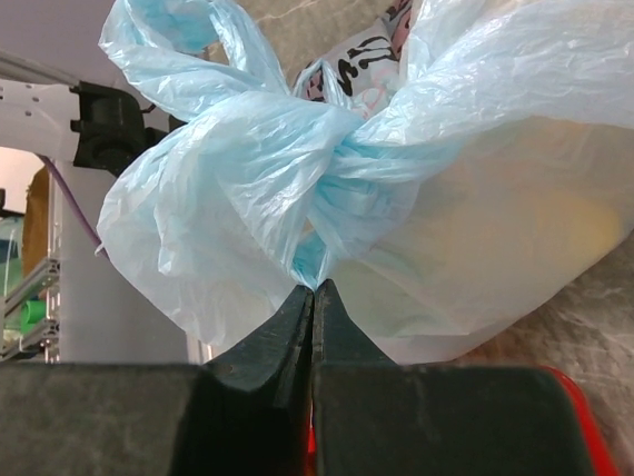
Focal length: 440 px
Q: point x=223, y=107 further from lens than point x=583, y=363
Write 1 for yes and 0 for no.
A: 0
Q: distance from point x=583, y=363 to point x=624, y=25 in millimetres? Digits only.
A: 211
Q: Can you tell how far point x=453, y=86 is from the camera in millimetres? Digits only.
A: 107
